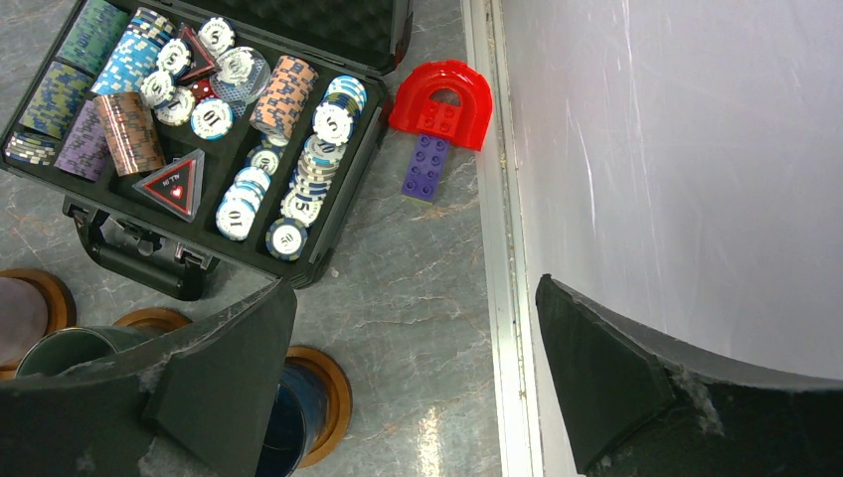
* **the purple brick separation from fingertips:** 29 centimeters
* **gripper-closest of the brown coaster at 305,357 and the orange-brown coaster at 159,318:** the brown coaster
